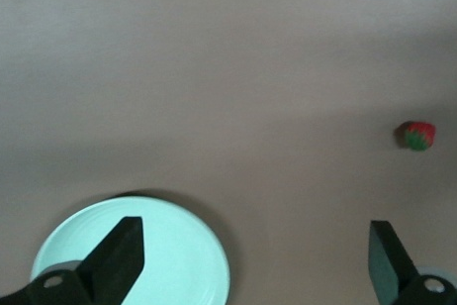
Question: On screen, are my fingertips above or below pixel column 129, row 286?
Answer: above

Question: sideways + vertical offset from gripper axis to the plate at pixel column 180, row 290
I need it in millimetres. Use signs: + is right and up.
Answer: (-103, -178)

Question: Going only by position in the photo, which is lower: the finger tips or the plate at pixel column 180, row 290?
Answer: the plate at pixel column 180, row 290

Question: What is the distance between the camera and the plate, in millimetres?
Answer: 428

